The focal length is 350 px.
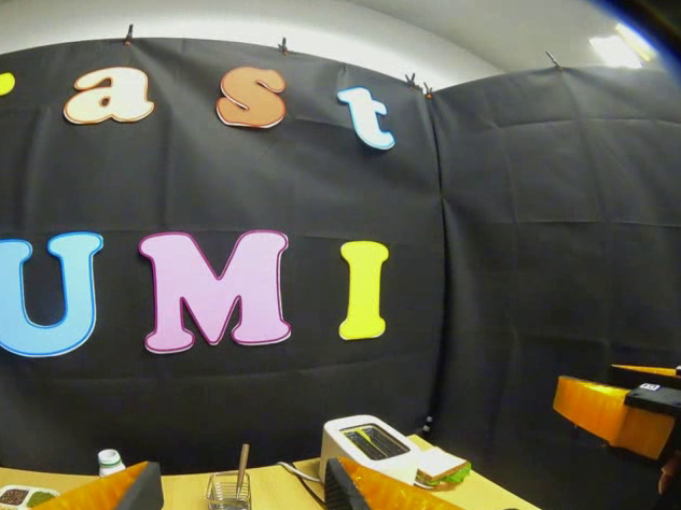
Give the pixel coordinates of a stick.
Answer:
(242, 461)

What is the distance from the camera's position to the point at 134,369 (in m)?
0.610

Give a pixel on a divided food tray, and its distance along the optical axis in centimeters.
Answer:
[18,501], 26.0 centimeters

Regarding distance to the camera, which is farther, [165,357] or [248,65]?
[248,65]

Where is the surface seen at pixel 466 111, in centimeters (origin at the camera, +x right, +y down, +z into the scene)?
(53.5, -64.9, 120.3)

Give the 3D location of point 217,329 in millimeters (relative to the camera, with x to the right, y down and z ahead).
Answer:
(-271, 188, 711)

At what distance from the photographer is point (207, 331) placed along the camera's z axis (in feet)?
2.298

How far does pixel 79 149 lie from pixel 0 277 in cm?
40.3

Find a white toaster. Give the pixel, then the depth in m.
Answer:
(373, 444), 0.510 m

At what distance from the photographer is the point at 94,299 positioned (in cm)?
59.5

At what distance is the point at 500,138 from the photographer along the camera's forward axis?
1.150 m

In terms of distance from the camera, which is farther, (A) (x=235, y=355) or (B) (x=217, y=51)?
(B) (x=217, y=51)

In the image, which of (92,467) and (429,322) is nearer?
(92,467)

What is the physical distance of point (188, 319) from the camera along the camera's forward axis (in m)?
0.695

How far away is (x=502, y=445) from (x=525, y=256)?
2.233ft

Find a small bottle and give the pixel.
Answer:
(111, 462)

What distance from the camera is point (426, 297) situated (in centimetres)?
103.7

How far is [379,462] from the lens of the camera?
44.3 centimetres

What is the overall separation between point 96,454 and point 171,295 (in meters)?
0.490

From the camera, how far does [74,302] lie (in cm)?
56.8

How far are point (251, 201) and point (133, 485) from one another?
787 mm
